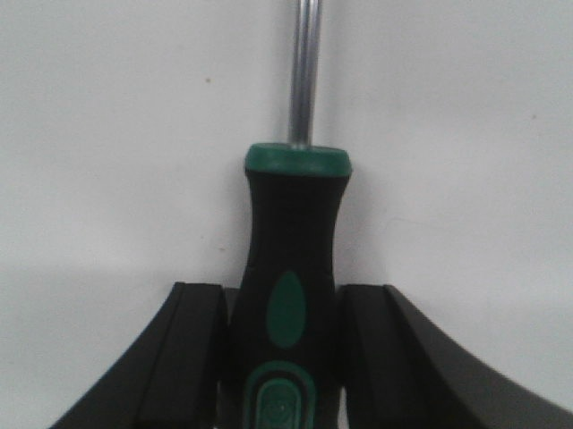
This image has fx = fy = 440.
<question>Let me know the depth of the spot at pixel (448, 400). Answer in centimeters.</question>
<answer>6.6</answer>
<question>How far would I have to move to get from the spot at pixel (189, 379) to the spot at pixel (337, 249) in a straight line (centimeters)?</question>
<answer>5.7</answer>
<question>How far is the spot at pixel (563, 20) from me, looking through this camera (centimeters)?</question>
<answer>11.7</answer>
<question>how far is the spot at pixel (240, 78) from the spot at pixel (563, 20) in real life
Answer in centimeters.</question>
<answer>8.6</answer>
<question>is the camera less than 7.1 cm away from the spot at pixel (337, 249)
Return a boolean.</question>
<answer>False</answer>
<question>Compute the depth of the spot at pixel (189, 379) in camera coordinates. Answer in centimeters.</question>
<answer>7.5</answer>
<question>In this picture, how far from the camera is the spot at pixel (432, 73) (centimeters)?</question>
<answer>11.7</answer>
